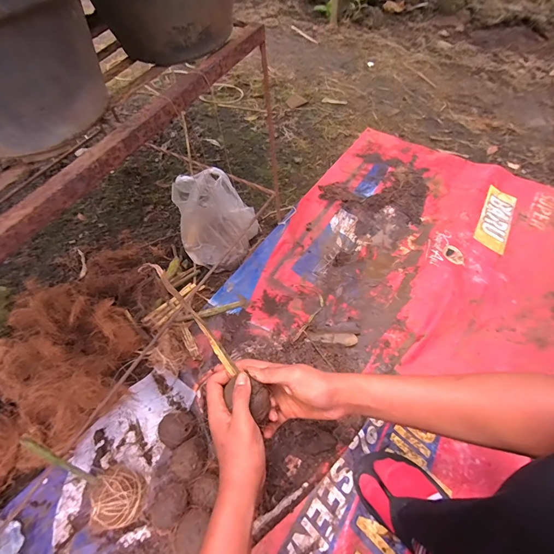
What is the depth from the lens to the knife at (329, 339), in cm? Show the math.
Edge pixels: (307, 338), (358, 338)
Actual size parallel to the image plane ≈ 11.5 cm
Apparent size = 358 − 307 = 51 px
Focal length ≈ 330 px
Distance from the camera = focal length × actual size / apparent size = 330 × 11.5 / 51 = 74.4 cm
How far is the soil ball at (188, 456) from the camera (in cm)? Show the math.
Edge pixels: (188, 439), (188, 480)
Actual size parallel to the image plane ≈ 7.4 cm
Apparent size = 480 − 439 = 41 px
Distance from the camera = focal length × actual size / apparent size = 330 × 7.4 / 41 = 59.6 cm
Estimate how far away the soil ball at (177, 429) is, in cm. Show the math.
Edge pixels: (160, 440), (193, 416)
Actual size parallel to the image plane ≈ 7.7 cm
Apparent size = √((193 − 160)² + (440 − 416)²) = 41 px
Distance from the camera = focal length × actual size / apparent size = 330 × 7.7 / 41 = 62.0 cm
